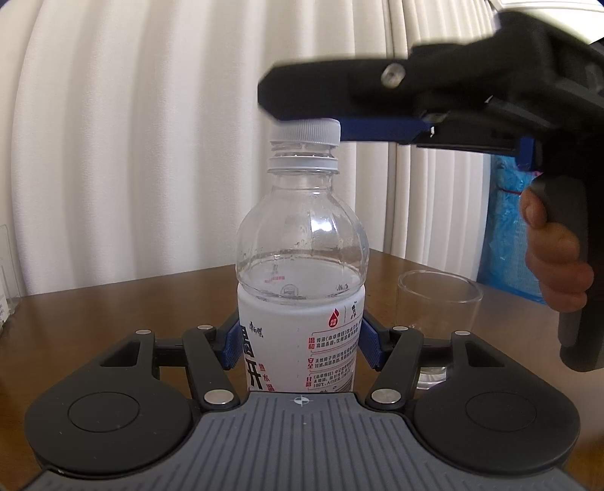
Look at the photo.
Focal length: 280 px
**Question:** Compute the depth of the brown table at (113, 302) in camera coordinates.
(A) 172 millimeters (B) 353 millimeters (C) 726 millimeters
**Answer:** (B)

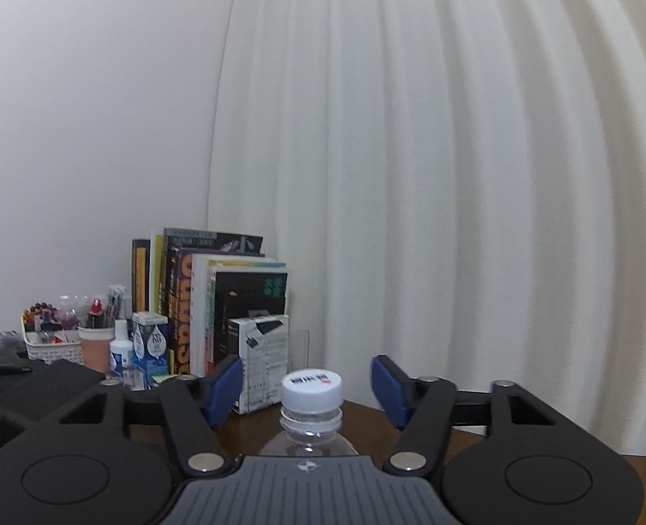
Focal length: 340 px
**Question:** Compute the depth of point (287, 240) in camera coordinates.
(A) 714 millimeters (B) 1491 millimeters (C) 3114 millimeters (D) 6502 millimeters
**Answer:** (A)

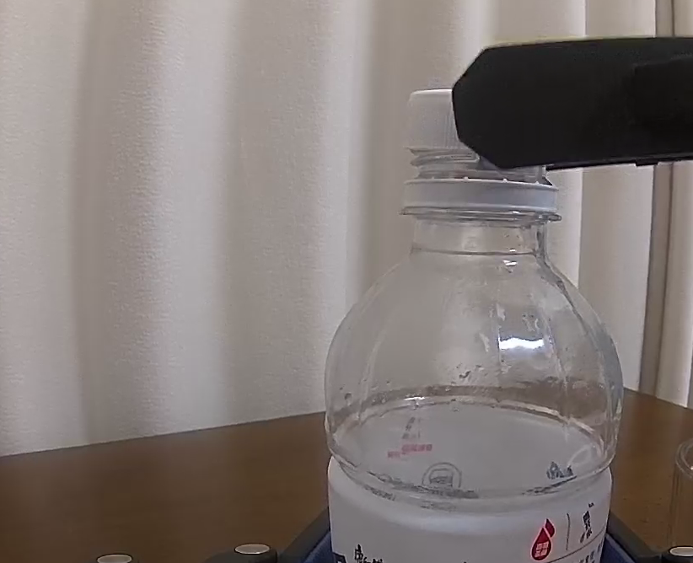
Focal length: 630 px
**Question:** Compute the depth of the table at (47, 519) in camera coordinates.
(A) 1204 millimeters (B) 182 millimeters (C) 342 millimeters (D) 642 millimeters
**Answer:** (C)

